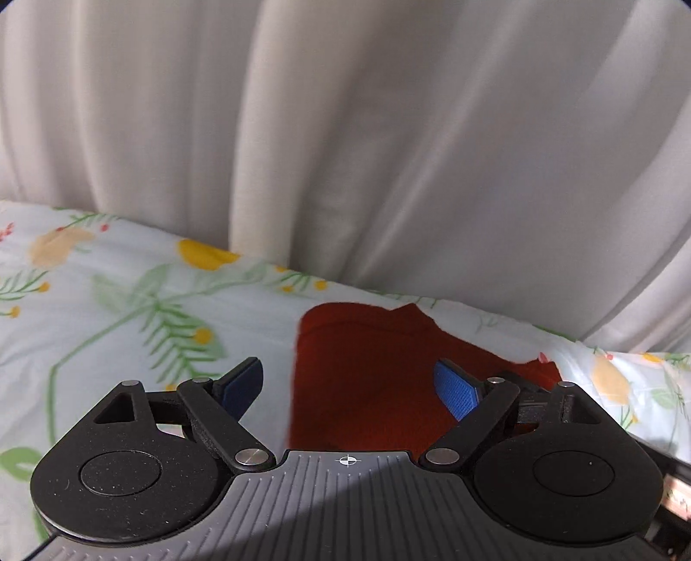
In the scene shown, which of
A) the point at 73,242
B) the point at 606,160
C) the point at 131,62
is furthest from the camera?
the point at 73,242

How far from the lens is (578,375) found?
0.812 ft

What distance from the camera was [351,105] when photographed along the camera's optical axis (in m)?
0.211

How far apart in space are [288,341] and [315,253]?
0.388 feet

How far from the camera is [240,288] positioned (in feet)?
0.804

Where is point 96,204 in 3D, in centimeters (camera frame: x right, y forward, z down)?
(-27.3, 26.5, -8.9)

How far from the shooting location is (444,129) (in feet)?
0.706

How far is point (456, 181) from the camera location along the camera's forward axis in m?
0.246

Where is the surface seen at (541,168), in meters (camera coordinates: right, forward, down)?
(0.164, 0.222, -0.099)

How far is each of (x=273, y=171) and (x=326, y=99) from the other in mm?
65

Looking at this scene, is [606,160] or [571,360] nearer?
[606,160]

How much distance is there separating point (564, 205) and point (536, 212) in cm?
3.1

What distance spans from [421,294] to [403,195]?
0.394 ft

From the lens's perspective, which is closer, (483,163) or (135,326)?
(135,326)

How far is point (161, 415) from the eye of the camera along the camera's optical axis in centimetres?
8.2

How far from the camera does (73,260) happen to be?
8.51 inches

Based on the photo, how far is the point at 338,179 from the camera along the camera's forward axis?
26.0cm

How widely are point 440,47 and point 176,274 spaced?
0.267 meters

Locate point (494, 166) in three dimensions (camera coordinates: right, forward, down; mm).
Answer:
(120, 230, -98)

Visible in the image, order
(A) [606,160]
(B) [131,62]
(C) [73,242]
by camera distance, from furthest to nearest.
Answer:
(C) [73,242] → (A) [606,160] → (B) [131,62]

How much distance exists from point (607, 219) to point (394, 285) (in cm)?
24.3

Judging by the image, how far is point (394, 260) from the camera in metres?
0.318
